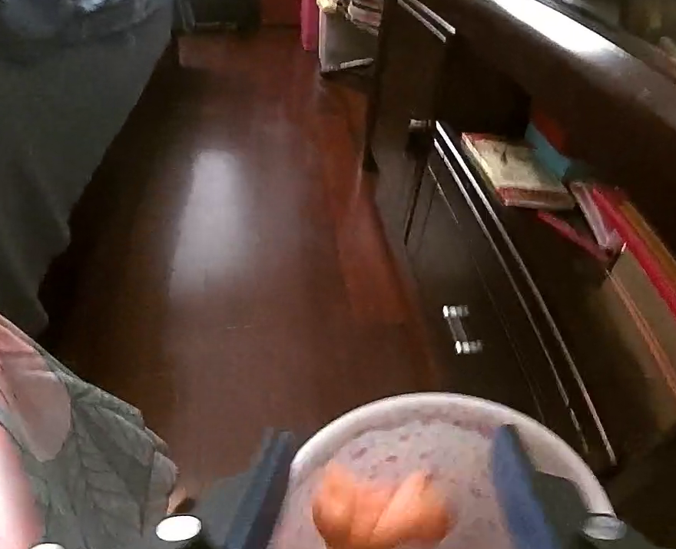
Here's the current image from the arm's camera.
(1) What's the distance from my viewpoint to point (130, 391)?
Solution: Around 77.4 centimetres.
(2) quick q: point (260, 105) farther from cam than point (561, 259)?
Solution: Yes.
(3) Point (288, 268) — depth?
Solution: Around 103.2 centimetres.
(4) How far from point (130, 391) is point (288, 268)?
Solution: Around 43.1 centimetres.
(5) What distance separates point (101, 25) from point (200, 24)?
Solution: Around 159.8 centimetres.
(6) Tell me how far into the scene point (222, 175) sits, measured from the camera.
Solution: Around 127.1 centimetres.
